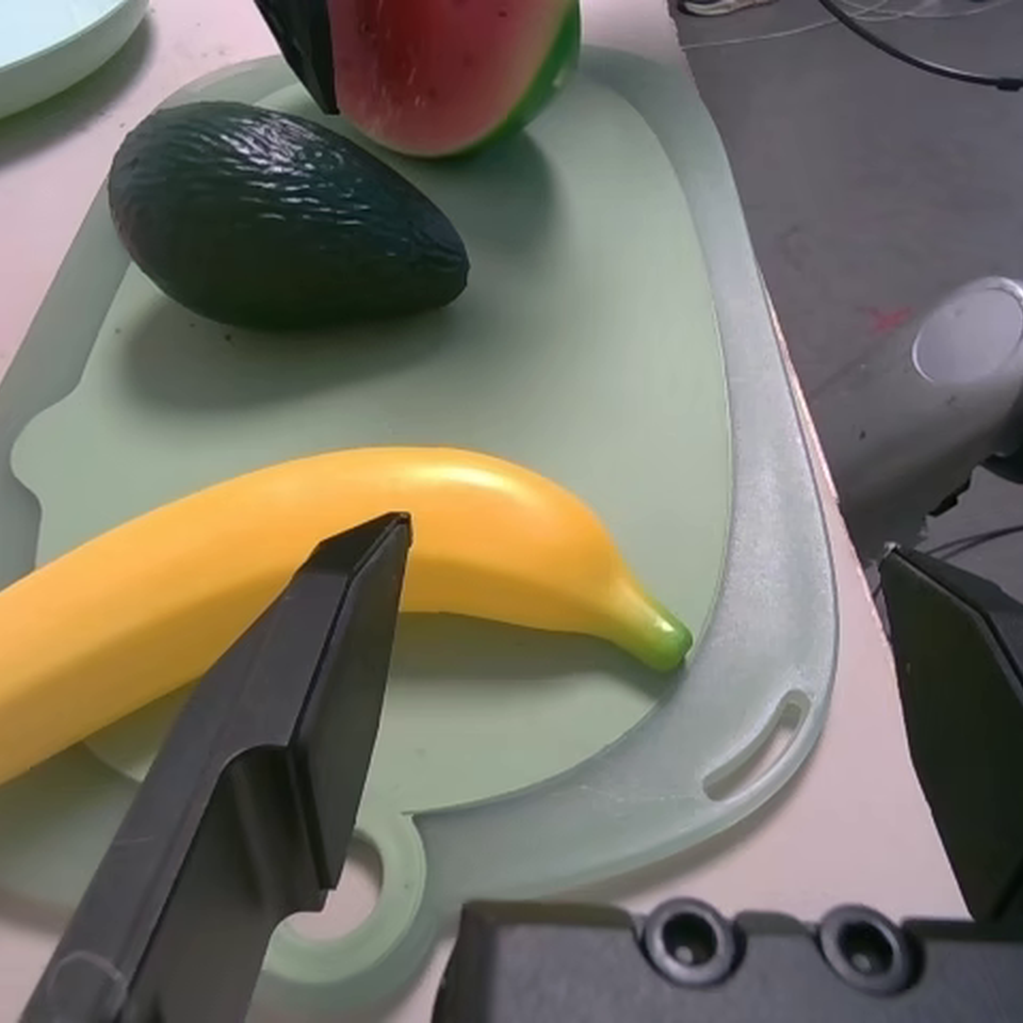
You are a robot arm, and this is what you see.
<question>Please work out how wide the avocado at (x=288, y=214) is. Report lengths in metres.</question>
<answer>~0.058 metres</answer>
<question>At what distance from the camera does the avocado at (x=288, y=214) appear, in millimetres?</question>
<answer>~218 millimetres</answer>
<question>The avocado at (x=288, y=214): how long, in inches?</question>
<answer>~3.8 inches</answer>
